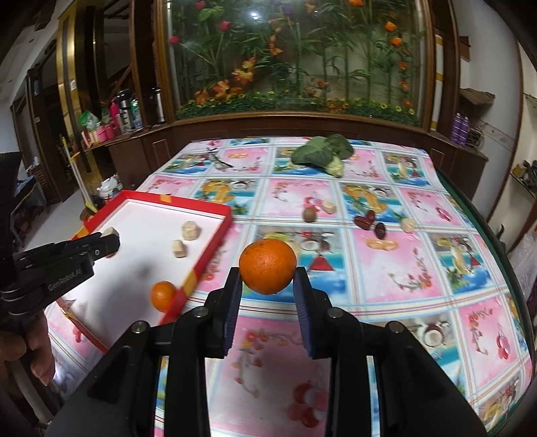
If the true camera distance of the orange at (267, 266) were mistakenly recorded as the distance of the kiwi, would the recorded value for the kiwi be too low or too high? Answer: too low
If a portrait-mode effect kept the foreground crisp and blurred the background, which of the kiwi or the orange at (267, 266) would end up blurrier? Answer: the kiwi
